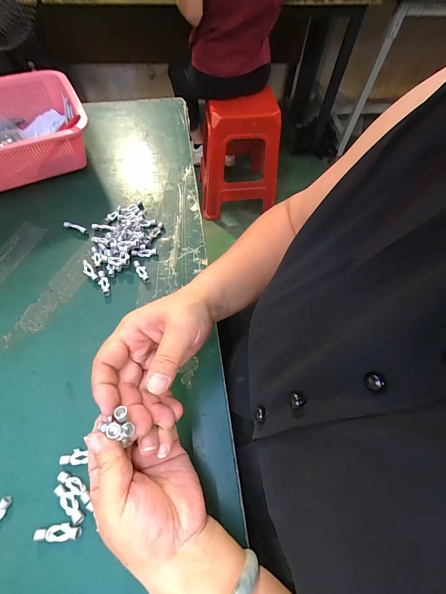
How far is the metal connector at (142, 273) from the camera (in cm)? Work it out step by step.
Opposite edges: (136, 260), (147, 283)
Actual size ≈ 3.5 cm
Apparent size = √((147 − 136)² + (283 − 260)²) = 25 px
Focal length ≈ 270 px
Distance = focal length × actual size ÷ apparent size = 270 × 3.5 ÷ 25 = 37.8 cm
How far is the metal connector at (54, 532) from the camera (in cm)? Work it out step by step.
Opposite edges: (33, 538), (82, 529)
Actual size ≈ 4.4 cm
Apparent size = √((82 − 33)² + (538 − 529)²) = 50 px
Distance = focal length × actual size ÷ apparent size = 270 × 4.4 ÷ 50 = 23.8 cm
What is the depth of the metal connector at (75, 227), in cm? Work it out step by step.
Opposite edges: (62, 223), (88, 233)
Actual size ≈ 4.2 cm
Apparent size = √((88 − 62)² + (233 − 223)²) = 28 px
Distance = focal length × actual size ÷ apparent size = 270 × 4.2 ÷ 28 = 40.5 cm
